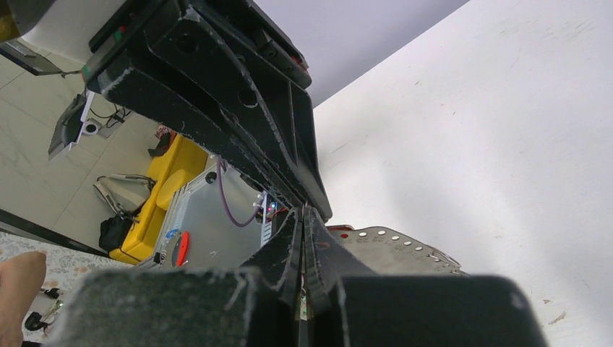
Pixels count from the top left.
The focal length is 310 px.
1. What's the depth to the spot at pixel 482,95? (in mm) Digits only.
490
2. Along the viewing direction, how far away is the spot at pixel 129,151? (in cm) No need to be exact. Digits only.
319
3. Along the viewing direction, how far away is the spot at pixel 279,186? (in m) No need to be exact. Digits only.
0.16
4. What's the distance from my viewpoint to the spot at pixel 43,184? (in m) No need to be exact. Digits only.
2.38
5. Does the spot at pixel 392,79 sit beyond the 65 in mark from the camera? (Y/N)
N.
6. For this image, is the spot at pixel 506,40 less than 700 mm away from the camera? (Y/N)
Y.
